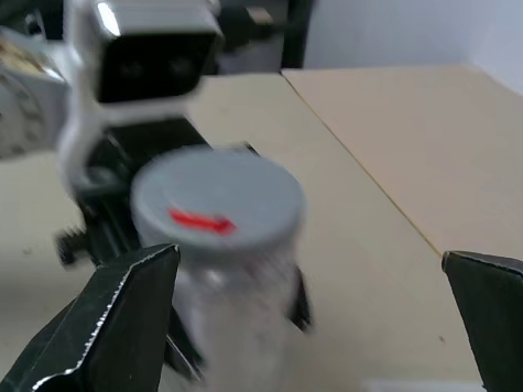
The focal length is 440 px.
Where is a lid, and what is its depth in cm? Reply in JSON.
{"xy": [221, 203], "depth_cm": 12.3}
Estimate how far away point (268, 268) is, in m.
0.120
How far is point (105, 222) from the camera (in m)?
0.163
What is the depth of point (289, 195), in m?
0.128
